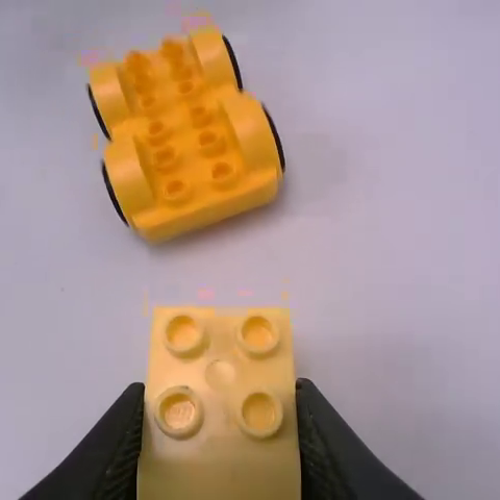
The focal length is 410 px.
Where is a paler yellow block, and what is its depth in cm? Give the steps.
Location: (220, 427)
Endpoints: (145, 403), (294, 403)
Size in the image = 294 − 145 = 149 px
Physical size ≈ 3.1 cm
Depth = focal length × physical size / size in the image = 410 × 3.1 / 149 = 8.5 cm
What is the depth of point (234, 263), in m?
0.143
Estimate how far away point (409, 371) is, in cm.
11.5
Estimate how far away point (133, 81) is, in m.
0.162
